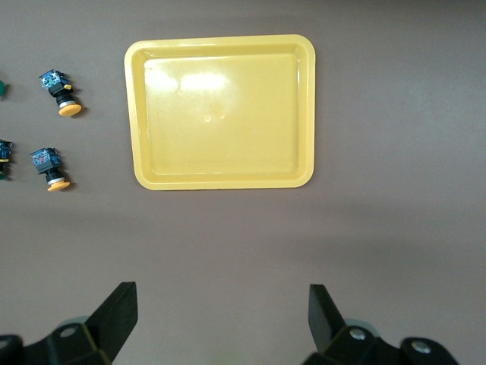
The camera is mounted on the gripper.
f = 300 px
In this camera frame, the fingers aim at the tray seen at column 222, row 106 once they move up.
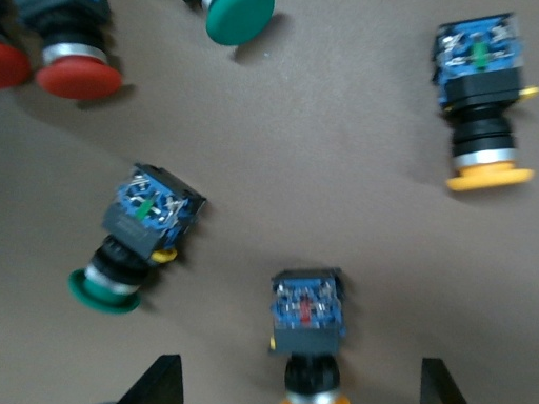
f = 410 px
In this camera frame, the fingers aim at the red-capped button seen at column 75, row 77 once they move up.
